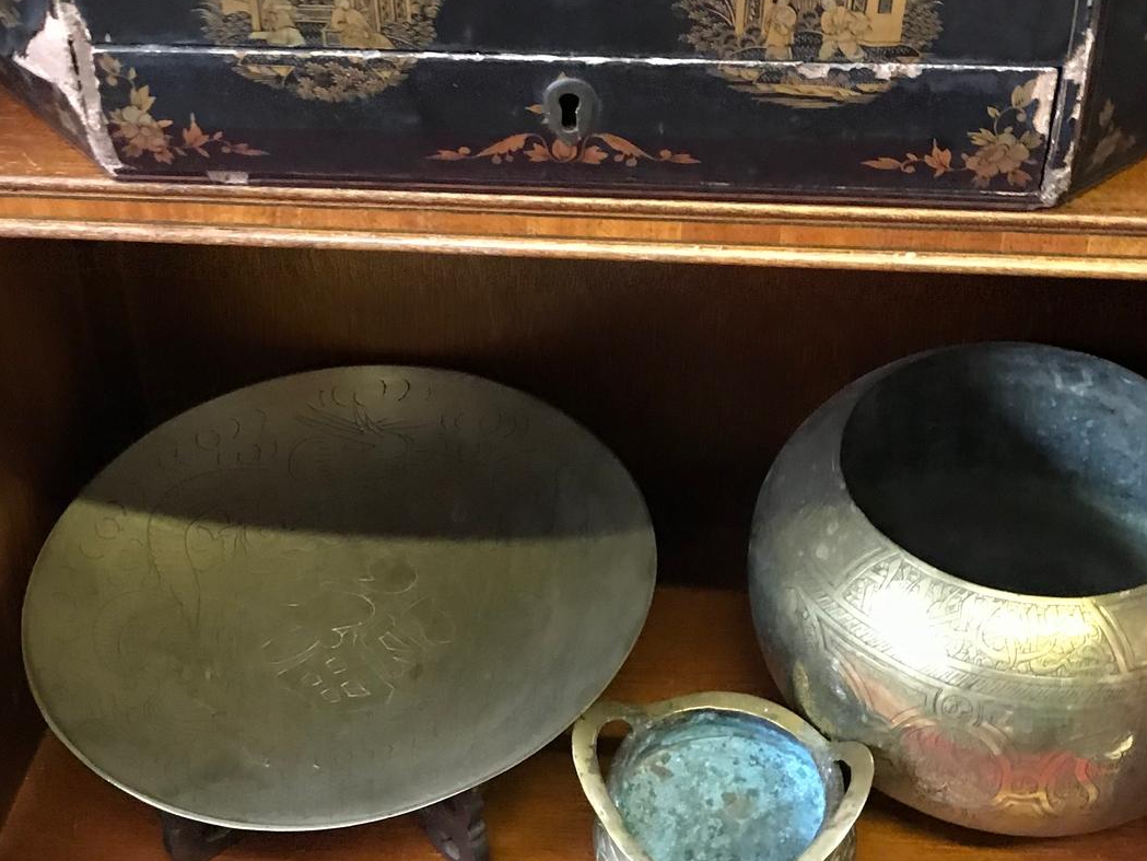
(1) From this vantage point, how far off is the carved wooden stand @ (434, 828)? Reply in plain English.
Solution: Close to 85.2 centimeters.
(2) Estimate the distance between the camera and the brass plate @ (338, 598). Reply in plain English.
Solution: Around 90.9 centimeters.
(3) What is the depth value of the point at (1057, 560)? Reply in plain English.
Solution: It's 91.4 centimeters away.
(4) What is the Euclidean distance between the point at (507, 617) and the carved wooden stand @ (434, 828)? Reply in plain English.
Solution: 7.9 centimeters or so.
(5) Depth estimate for the point at (865, 722), please. Reply in plain English.
Solution: About 80.7 centimeters.
(6) Distance from camera: which is greater, the point at (507, 617) or the point at (922, 194)? Reply in plain English.
Solution: My answer is the point at (507, 617).
(7) The point at (865, 722) is how far from the brass plate @ (338, 598)? Reply in plain English.
Solution: approx 20.4 centimeters
